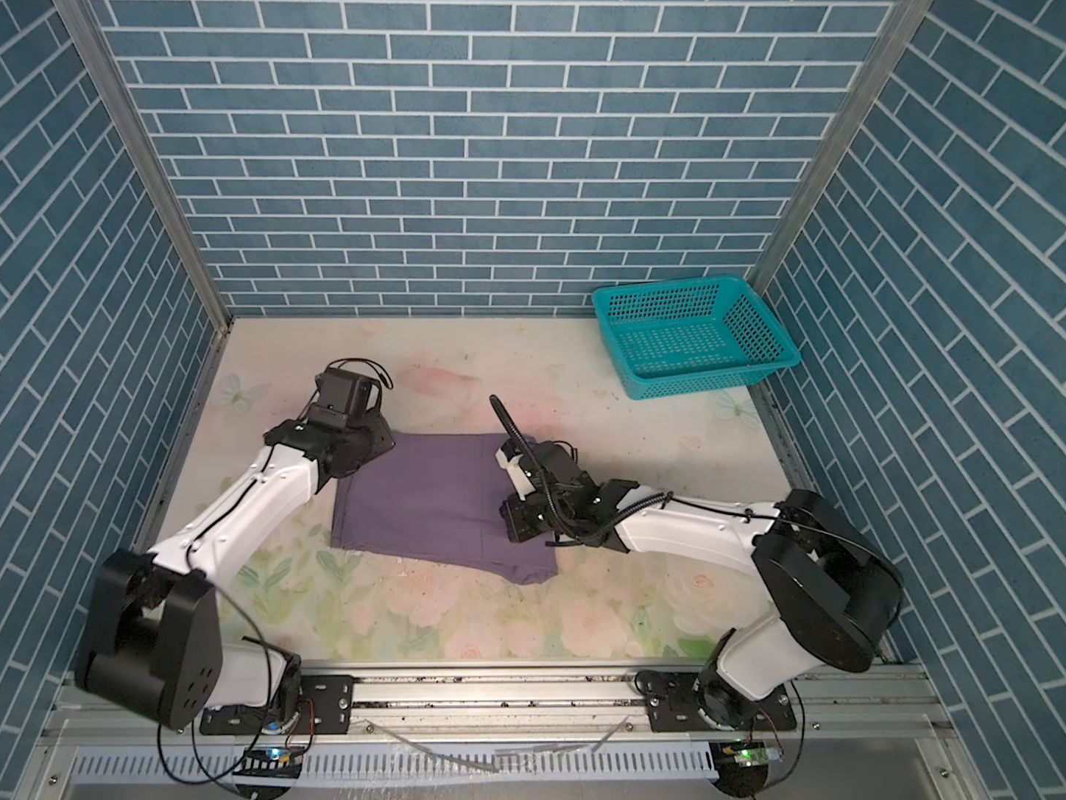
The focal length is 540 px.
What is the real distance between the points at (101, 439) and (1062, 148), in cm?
130.1
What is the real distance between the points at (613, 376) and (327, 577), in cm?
68.1
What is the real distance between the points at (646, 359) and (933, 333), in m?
0.483
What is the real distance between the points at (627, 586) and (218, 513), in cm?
64.9
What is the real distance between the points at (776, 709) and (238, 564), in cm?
74.5
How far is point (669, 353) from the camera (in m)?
1.182
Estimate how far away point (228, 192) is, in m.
1.022
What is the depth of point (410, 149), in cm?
95.6
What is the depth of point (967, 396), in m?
0.711
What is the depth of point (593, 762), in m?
0.715
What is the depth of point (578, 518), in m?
0.670
